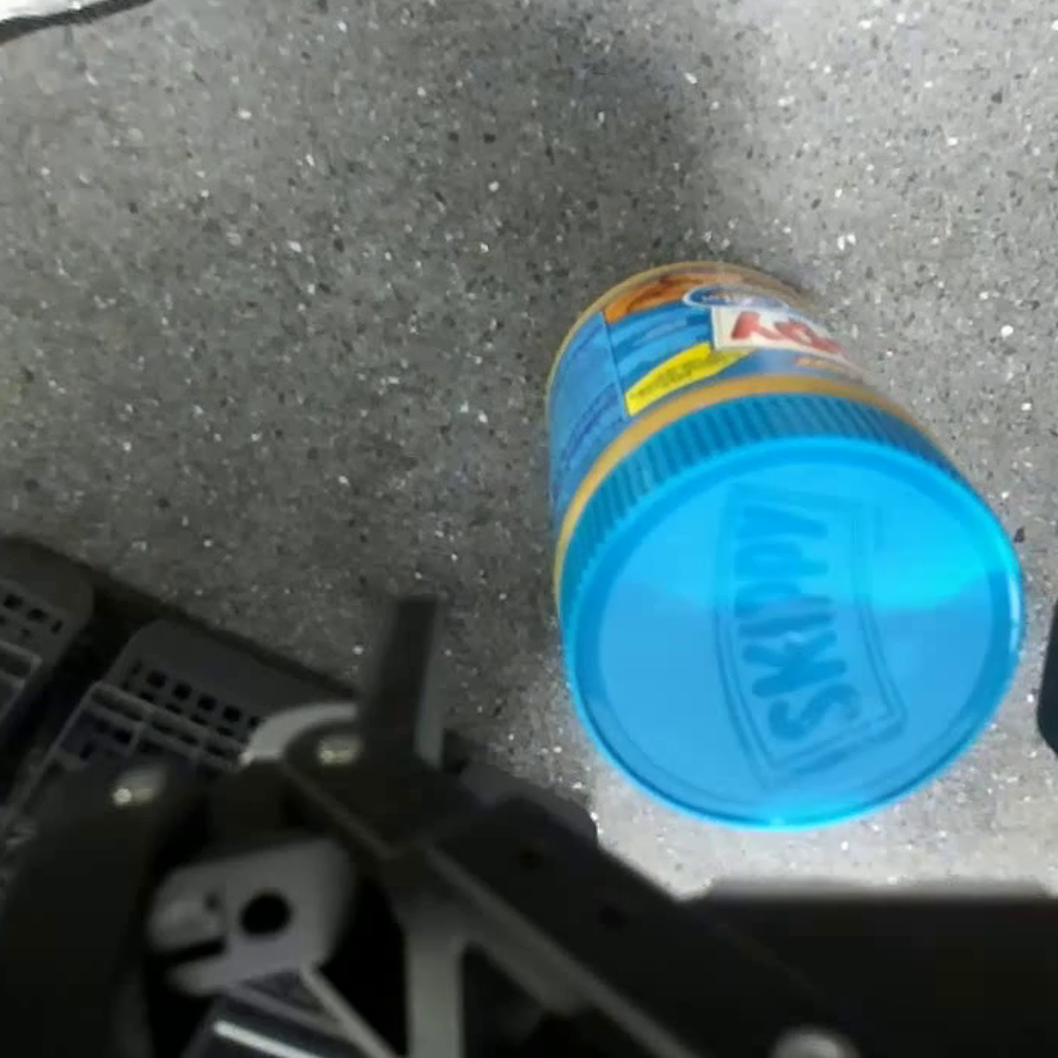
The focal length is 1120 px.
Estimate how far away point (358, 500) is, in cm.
29.9
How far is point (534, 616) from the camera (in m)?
0.314
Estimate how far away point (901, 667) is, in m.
0.174
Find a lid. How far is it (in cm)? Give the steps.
Pixel: (788, 586)
Opposite edges: (561, 611), (1022, 611)
Size in pixels = 1022 − 561 = 461 px
Physical size ≈ 7.0 cm
Depth = focal length × physical size / size in pixels = 1120 × 7.0 / 461 = 17.0 cm
